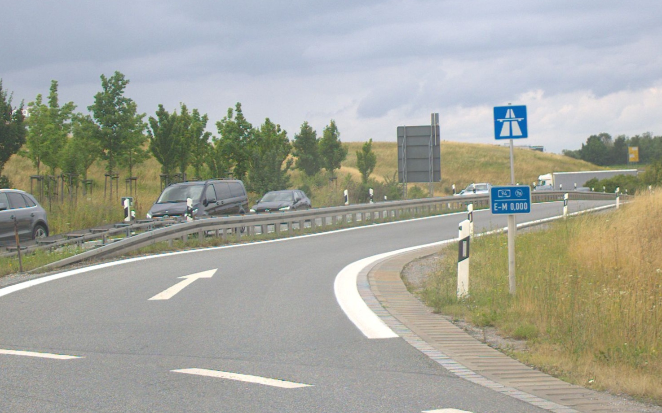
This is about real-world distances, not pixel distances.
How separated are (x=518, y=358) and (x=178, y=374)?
9.47 feet

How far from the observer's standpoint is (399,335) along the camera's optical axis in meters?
14.7

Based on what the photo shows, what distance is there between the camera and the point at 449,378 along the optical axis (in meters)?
11.6

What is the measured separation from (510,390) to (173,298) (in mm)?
9917

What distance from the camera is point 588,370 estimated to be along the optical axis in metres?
11.8

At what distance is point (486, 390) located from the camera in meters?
10.8

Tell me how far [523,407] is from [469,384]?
133 cm

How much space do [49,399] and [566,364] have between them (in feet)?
13.2

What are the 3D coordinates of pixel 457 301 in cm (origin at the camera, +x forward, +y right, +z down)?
(1737, 143, 106)

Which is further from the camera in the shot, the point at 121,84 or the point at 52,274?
the point at 121,84

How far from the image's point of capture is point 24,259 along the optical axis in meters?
27.2

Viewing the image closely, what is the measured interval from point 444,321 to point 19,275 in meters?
12.0

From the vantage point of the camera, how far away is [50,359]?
520 inches

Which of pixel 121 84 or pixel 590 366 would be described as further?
pixel 121 84

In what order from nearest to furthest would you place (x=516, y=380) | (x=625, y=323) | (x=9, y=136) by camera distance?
(x=516, y=380)
(x=625, y=323)
(x=9, y=136)

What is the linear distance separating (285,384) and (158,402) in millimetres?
1191

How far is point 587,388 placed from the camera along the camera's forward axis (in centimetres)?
1098

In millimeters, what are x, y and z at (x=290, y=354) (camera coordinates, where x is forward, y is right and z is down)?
(13300, -350, 1270)

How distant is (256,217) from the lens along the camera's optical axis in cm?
4269

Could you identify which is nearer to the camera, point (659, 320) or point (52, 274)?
point (659, 320)

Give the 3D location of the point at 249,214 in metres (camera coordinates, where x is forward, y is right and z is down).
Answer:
(46.45, -2.45, 0.24)

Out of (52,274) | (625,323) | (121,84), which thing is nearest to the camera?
(625,323)

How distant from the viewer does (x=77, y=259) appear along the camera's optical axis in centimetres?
2873
